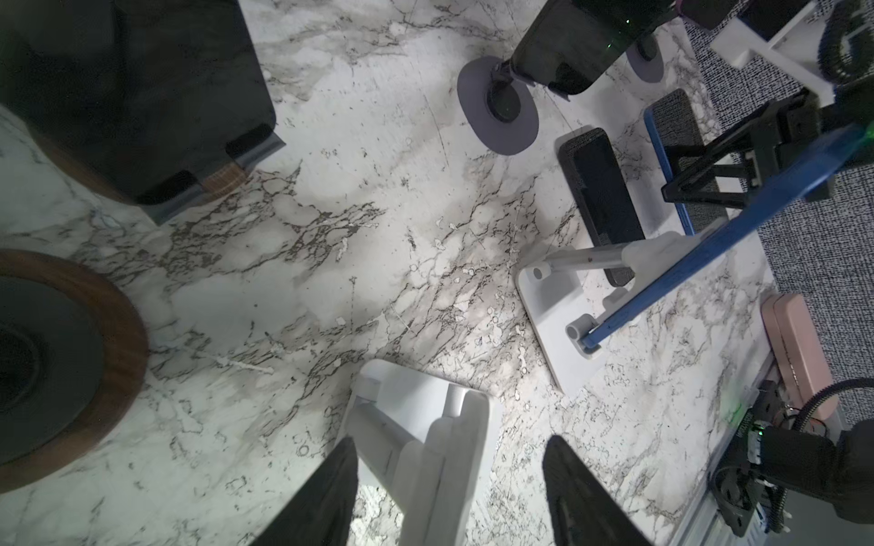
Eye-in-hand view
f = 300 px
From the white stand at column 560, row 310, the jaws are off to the left as seen in the photo.
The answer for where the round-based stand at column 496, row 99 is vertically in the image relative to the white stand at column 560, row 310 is up.
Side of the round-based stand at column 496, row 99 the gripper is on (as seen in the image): left
